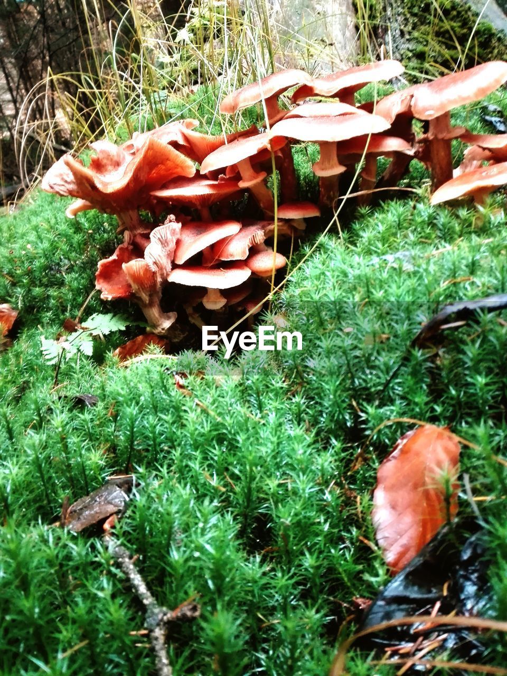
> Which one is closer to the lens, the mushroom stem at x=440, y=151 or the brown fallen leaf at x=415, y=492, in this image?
The brown fallen leaf
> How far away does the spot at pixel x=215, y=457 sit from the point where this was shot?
24.2 cm
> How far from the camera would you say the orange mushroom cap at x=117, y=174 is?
36.3 cm
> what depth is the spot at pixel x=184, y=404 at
27.1 cm
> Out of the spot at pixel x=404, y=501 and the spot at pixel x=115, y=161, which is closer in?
The spot at pixel x=404, y=501
